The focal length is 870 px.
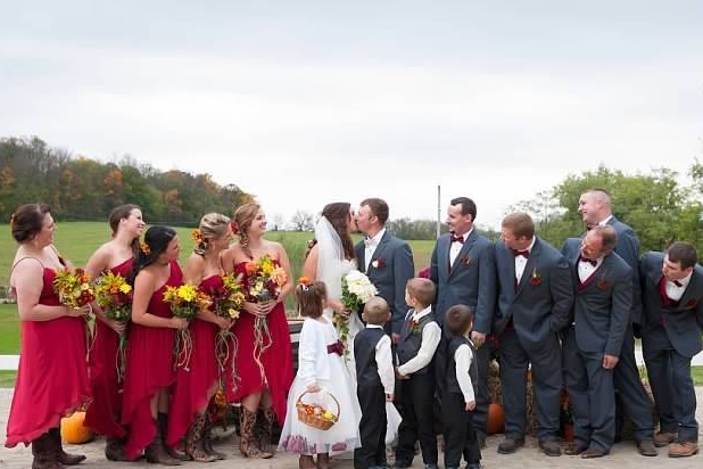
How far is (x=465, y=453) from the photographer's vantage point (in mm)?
7557

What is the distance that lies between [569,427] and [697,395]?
13.0 feet

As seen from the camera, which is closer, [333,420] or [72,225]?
[333,420]

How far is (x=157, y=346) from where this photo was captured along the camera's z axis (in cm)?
801

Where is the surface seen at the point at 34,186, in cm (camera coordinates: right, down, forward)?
(-1963, -299, 5439)

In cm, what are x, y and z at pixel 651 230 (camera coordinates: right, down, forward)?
(2120, -28, 6166)

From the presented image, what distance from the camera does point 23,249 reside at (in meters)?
7.47

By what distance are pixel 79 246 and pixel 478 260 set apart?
145 ft

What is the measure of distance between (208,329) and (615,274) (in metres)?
3.88

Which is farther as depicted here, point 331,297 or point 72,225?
point 72,225

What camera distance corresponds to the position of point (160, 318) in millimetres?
7941

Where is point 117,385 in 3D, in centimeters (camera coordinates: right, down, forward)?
(-221, 142, 827)

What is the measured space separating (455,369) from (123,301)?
3066mm

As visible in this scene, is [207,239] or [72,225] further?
[72,225]

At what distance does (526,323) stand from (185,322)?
326cm

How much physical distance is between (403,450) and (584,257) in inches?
99.8

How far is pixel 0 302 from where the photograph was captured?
1623 inches

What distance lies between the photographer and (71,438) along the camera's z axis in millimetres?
9060

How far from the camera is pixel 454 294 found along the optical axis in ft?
28.7

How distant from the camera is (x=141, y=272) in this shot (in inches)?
310

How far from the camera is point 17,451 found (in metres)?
8.89
